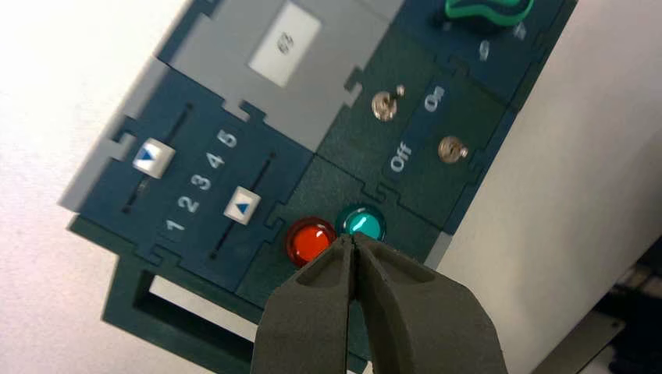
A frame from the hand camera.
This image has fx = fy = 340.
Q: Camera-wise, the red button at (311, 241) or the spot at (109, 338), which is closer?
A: the red button at (311, 241)
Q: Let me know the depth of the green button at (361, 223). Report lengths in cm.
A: 21.1 centimetres
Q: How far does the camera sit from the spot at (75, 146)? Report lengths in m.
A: 0.258 metres
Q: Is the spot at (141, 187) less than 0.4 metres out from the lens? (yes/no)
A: yes
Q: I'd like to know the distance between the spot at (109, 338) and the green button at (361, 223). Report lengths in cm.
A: 22.7 centimetres
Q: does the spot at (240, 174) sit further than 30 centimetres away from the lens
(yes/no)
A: no
